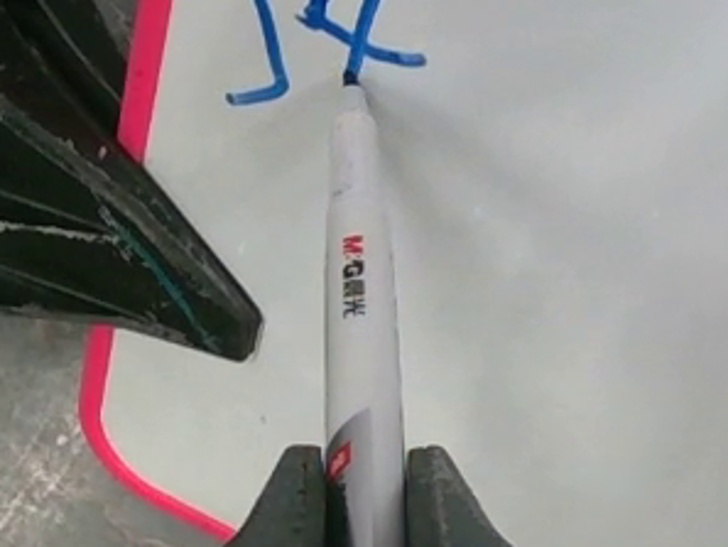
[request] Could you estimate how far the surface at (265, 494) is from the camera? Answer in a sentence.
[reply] The surface at (265, 494) sits 12.2 centimeters from the camera.
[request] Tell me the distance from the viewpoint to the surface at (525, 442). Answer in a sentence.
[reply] The image puts the surface at (525, 442) at a depth of 22.2 centimeters.
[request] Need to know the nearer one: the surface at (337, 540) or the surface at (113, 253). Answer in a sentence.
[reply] Checking the surface at (337, 540) against the surface at (113, 253), the one with less depth is the surface at (337, 540).
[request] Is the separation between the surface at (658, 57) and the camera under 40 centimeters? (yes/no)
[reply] Yes
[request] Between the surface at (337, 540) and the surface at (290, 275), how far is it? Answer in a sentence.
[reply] distance from the surface at (290, 275) to the surface at (337, 540) is roughly 10.7 centimeters
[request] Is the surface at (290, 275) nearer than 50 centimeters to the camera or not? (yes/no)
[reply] Yes
